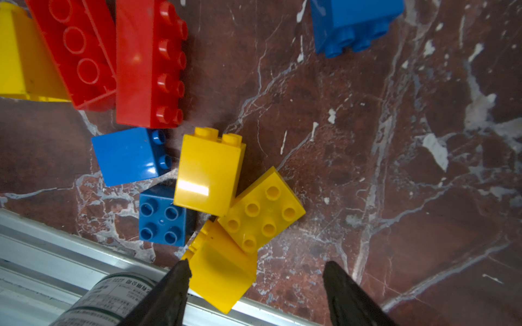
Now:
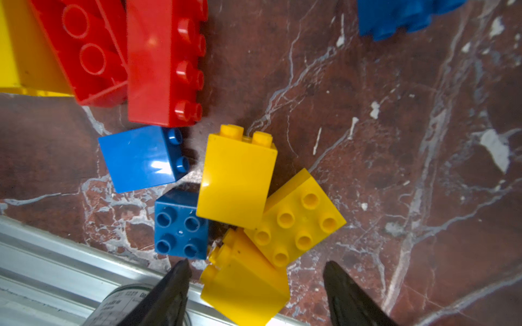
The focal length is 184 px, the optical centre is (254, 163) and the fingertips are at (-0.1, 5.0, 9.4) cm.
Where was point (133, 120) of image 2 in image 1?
[121, 122]
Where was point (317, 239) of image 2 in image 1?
[280, 227]
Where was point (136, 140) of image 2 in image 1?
[125, 140]
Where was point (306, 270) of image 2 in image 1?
[277, 259]
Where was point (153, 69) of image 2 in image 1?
[136, 81]
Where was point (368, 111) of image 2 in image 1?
[326, 117]
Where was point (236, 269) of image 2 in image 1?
[209, 252]
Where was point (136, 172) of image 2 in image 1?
[125, 168]
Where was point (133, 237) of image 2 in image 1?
[121, 228]
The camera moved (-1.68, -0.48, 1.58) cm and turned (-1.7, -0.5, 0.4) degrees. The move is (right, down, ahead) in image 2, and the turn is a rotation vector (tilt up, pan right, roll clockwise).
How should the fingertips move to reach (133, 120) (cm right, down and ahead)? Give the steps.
Match in image 1: (121, 122)
Lens distortion: small
With the camera's turn undone = (121, 122) rotated by (1.7, 0.5, -0.4) degrees = (122, 117)
Disparity in x = 122 - 133 = -11 px
Pixels from centre = 122 - 254 = -132 px
Depth = (focal length * move right - pixels from centre * move ahead) / disparity = (184 * (-1.68) - (-132) * 1.58) / (-11) = (-309.12 - (-208.56)) / (-11) = -100.56 / (-11) = 9.1 cm
Right of the camera = (x - centre x) * depth / focal length = (133 - 254) * 9.1 / 184 = -6.0 cm
Down from the camera = (y - centre y) * depth / focal length = (120 - 163) * 9.1 / 184 = -2.1 cm
From the fingertips = (right, down, depth) - fingertips = (-6.0, -2.1, 9.1) - (-0.1, 5.0, 9.4) = (-5.9, -7.1, -0.3) cm
Is that point where the fingertips would close? no
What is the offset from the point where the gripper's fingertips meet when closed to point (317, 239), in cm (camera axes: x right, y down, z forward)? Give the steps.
Match in image 1: (280, 227)
Lens distortion: small
With the camera's turn undone = (280, 227) rotated by (1.7, 0.5, -0.4) degrees = (282, 221)
Disparity in x = 282 - 317 = -35 px
Pixels from centre = 282 - 254 = 28 px
Depth = (focal length * move right - pixels from centre * move ahead) / disparity = (184 * (-1.68) - 28 * 1.58) / (-35) = (-309.12 - 44.24) / (-35) = -353.36 / (-35) = 10.1 cm
Right of the camera ≈ 3.4 cm
Down from the camera ≈ 3.9 cm
From the fingertips = (right, down, depth) - fingertips = (3.4, 3.9, 10.1) - (-0.1, 5.0, 9.4) = (3.5, -1.1, 0.7) cm
Is that point where the fingertips would close? maybe
